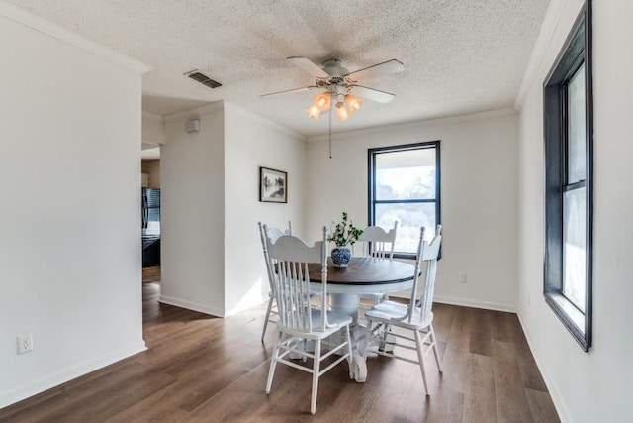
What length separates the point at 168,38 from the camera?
7.38ft

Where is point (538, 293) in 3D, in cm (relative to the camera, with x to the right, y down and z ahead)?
(177, 65, 247)

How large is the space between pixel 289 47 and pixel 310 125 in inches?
82.0

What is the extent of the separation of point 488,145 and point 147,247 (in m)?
6.51

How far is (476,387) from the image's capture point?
208cm

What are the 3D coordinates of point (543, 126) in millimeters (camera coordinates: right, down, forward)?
(1636, -613, 2236)

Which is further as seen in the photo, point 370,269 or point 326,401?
point 370,269

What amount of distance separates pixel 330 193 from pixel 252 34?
9.66 ft

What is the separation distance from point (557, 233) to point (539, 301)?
0.63 metres

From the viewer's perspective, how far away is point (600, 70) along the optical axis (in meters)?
1.24

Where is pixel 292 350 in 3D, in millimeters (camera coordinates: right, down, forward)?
(-163, 933, 2092)

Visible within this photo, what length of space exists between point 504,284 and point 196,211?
150 inches

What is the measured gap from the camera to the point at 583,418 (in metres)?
1.45

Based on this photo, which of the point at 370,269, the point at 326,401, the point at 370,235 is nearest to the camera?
the point at 326,401

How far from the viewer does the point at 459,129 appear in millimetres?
3994

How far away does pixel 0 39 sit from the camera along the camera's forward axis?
1.89 m

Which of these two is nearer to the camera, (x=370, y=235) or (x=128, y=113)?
(x=128, y=113)

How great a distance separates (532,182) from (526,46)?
1.11 m

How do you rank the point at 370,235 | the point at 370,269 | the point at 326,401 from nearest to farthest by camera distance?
the point at 326,401
the point at 370,269
the point at 370,235

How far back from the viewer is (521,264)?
343cm

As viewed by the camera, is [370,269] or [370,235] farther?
[370,235]

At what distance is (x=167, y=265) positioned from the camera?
13.0 ft

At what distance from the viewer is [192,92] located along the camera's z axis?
10.6 feet
